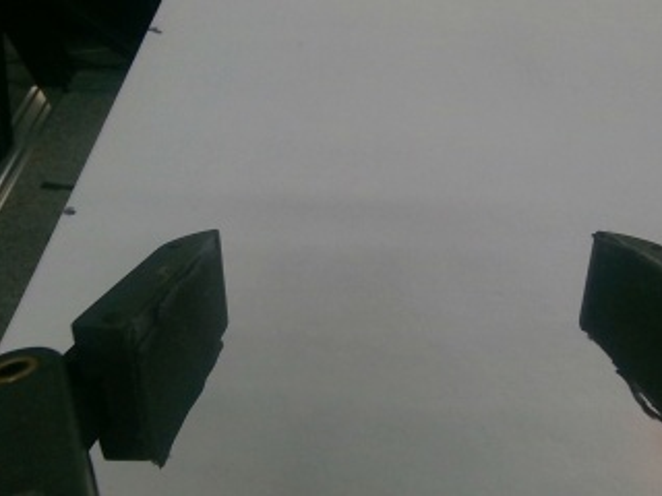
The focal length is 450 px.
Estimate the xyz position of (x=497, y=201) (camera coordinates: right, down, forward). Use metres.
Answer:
(0.068, -0.019, 0.179)

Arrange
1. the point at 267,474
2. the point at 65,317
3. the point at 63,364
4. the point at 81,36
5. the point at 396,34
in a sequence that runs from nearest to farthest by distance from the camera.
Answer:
1. the point at 63,364
2. the point at 267,474
3. the point at 65,317
4. the point at 396,34
5. the point at 81,36

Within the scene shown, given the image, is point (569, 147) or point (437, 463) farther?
point (569, 147)

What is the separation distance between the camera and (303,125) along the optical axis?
20.4 centimetres

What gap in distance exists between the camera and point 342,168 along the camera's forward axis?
0.188 metres

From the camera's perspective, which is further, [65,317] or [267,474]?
[65,317]

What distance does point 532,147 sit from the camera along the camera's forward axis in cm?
19.9

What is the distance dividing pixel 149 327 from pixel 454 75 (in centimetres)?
21.1

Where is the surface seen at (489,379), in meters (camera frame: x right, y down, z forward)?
(0.049, 0.041, 0.137)

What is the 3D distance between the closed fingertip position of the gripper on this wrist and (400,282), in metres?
0.048

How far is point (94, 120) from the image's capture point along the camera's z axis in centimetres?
119.6

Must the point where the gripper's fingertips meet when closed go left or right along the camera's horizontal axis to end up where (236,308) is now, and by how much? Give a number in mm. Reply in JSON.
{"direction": "left", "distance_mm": 48}

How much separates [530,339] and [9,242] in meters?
1.107

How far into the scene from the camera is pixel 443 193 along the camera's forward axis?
18.2 centimetres

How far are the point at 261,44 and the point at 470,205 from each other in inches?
5.66

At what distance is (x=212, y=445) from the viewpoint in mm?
127

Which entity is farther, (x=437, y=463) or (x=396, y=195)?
(x=396, y=195)

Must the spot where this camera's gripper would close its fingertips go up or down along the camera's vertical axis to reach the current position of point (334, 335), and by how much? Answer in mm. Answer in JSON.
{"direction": "down", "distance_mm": 26}

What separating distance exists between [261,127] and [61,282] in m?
0.100

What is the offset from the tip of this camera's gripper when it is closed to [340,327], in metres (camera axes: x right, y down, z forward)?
(-0.013, 0.024, 0.036)

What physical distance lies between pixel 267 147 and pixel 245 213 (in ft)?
0.123

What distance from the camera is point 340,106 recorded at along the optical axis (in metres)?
0.212

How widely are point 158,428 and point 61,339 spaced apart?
9.5 centimetres

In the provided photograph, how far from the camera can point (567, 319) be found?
0.149 metres

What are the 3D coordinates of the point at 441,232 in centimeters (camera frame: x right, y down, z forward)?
(4.3, -0.6, 17.0)

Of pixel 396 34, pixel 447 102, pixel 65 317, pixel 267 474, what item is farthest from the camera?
pixel 396 34

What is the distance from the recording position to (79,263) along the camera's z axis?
0.161 meters
